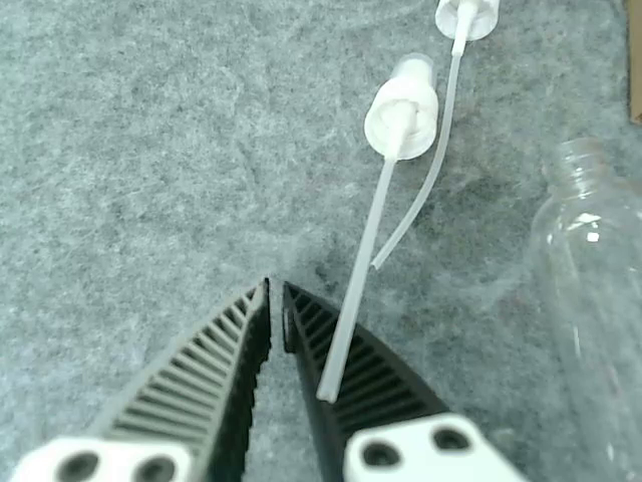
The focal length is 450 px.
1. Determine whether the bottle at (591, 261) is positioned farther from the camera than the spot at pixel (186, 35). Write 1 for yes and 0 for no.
0
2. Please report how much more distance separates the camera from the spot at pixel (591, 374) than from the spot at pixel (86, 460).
6.4 cm
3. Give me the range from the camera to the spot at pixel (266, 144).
15.9 cm
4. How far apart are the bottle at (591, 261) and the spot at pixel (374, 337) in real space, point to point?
8.5 cm
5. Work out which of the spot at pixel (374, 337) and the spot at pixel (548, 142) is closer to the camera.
the spot at pixel (374, 337)
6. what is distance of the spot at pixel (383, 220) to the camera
15.1 cm
